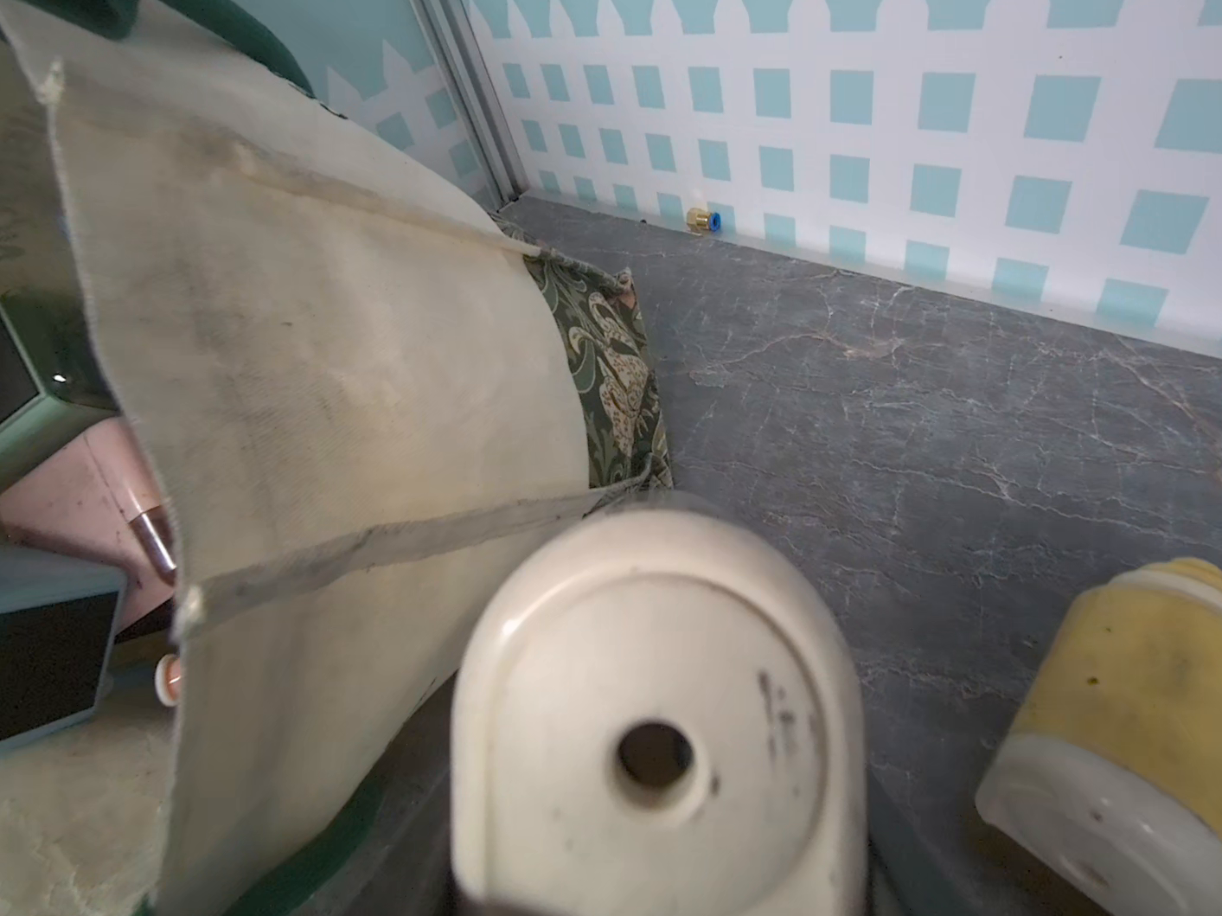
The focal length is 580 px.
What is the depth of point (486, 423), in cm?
19.7
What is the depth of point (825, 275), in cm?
40.7
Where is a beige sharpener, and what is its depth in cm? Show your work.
Position in the image: (657, 658)
Edges: (451, 737), (864, 737)
Apparent span = 864 - 451 = 413 px
Actual span ~ 4.9 cm
Distance = focal length * actual span / apparent span = 580 * 4.9 / 413 = 6.9 cm
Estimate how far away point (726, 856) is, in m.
0.063
